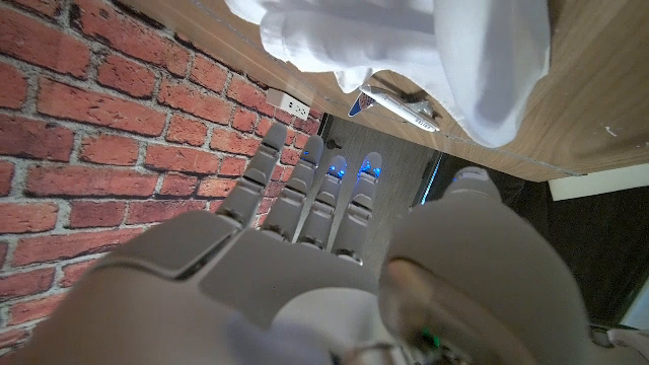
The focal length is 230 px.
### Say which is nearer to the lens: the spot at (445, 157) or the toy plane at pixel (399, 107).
the toy plane at pixel (399, 107)

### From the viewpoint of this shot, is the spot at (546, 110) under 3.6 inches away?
no

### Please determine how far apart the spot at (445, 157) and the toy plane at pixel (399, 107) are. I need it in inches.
60.3 inches

